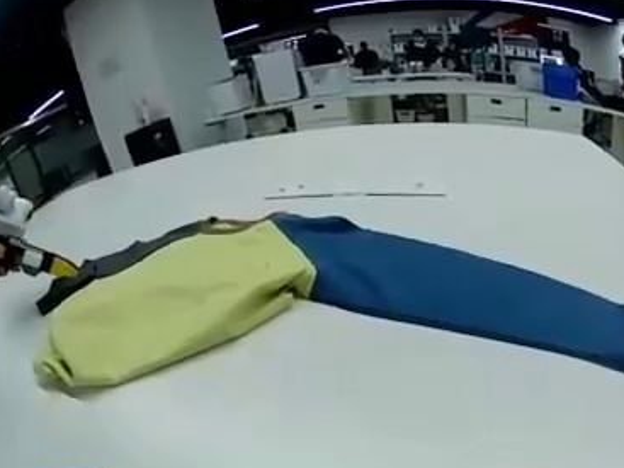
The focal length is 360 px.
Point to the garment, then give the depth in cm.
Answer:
[186, 298], 33.7 cm

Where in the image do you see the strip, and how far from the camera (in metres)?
[356,193], 0.554 metres

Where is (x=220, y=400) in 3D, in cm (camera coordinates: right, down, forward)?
(-6.8, 12.0, 23.6)

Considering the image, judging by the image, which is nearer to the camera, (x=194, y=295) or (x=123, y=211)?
(x=194, y=295)

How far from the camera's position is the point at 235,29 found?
4.99 meters

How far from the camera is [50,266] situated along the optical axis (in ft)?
1.45

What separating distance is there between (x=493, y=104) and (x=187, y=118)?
7.409 ft

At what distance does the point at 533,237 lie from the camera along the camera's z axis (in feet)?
1.21

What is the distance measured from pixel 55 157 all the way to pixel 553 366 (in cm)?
561.0

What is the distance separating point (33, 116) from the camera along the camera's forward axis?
12.857 feet

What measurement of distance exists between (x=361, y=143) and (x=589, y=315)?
65.6 cm

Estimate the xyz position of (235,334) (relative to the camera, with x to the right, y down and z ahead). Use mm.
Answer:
(-66, 86, 297)

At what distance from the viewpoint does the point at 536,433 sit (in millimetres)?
162

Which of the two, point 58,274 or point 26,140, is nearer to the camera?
point 58,274

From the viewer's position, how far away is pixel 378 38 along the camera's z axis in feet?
17.08

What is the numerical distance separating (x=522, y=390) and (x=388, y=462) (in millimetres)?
102

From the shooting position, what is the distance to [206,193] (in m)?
0.72

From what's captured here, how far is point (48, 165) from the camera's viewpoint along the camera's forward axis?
4.15m

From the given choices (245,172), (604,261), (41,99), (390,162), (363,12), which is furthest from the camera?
(363,12)
